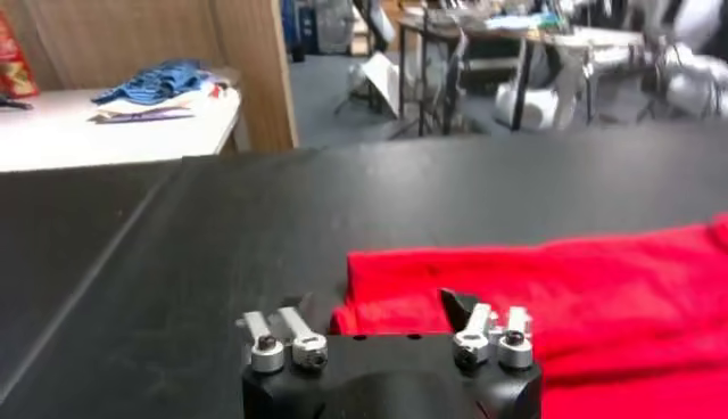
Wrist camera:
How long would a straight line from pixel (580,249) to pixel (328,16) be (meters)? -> 6.048m
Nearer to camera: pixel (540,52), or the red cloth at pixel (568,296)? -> the red cloth at pixel (568,296)
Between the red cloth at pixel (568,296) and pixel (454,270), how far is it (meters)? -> 0.094m
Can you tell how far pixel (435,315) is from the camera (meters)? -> 0.293m
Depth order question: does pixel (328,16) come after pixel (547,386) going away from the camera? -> yes
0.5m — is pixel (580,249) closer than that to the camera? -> yes
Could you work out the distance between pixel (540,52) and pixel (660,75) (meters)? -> 1.481m
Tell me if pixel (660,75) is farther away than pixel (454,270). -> yes
